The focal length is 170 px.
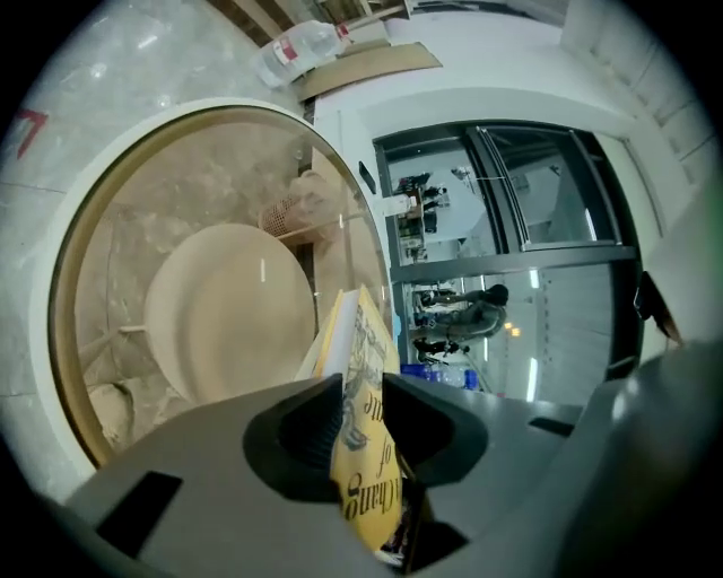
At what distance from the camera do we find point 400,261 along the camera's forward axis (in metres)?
0.84

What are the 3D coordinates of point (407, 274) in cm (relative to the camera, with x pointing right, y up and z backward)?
(21.8, 8.2, -80.6)

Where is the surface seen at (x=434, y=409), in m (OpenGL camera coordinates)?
(0.031, -0.051, -0.063)

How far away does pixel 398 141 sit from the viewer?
90.4 centimetres

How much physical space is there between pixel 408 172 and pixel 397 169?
9.9 centimetres

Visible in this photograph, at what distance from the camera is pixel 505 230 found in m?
0.67

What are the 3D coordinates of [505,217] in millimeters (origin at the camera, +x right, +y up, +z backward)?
(719, 375, -666)

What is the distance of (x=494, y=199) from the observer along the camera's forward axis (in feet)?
2.31

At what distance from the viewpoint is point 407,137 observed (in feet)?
2.83

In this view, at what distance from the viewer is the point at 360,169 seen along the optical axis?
0.60m

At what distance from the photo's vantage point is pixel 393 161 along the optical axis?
1076 millimetres

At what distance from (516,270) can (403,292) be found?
0.57 meters

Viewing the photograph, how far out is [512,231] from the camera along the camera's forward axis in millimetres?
653

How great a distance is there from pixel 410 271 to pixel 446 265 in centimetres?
17.3

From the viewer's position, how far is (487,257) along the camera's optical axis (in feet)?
2.22

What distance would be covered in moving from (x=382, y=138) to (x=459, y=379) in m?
1.31
